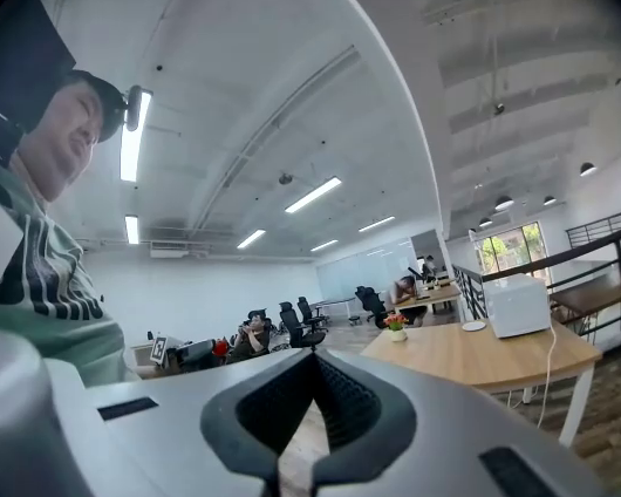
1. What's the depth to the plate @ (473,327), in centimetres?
80.0
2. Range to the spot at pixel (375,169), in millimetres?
3871
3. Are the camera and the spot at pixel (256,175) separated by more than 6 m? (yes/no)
No
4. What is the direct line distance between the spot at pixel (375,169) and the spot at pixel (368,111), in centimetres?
168.9
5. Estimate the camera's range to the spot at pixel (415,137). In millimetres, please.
2894
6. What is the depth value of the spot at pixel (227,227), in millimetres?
5095
